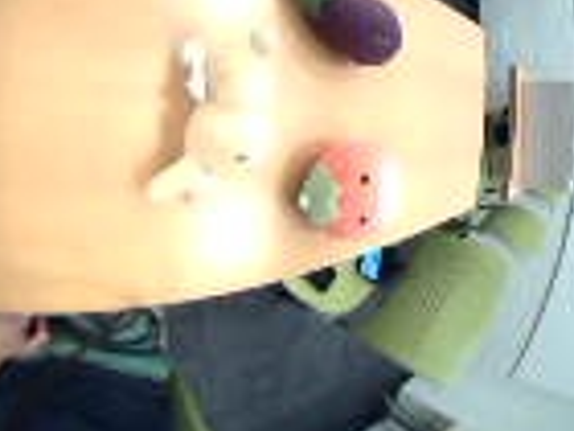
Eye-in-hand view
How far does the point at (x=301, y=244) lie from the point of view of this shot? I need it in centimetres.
42.3 centimetres.
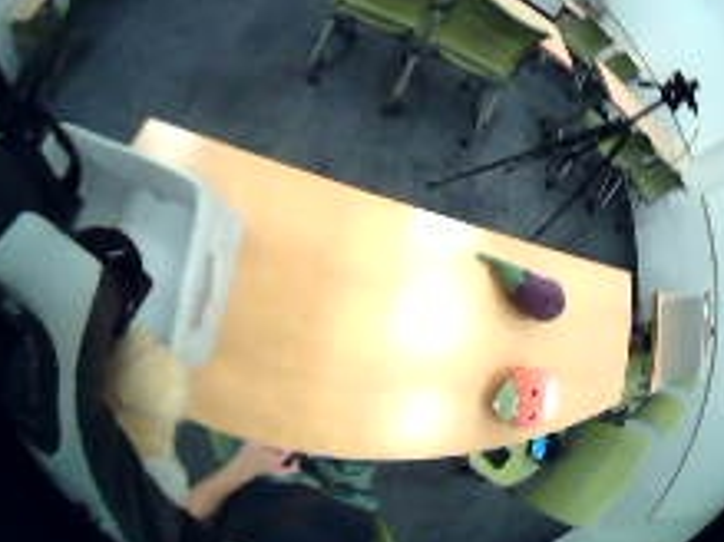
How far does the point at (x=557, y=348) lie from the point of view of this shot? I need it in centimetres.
46.8 centimetres.
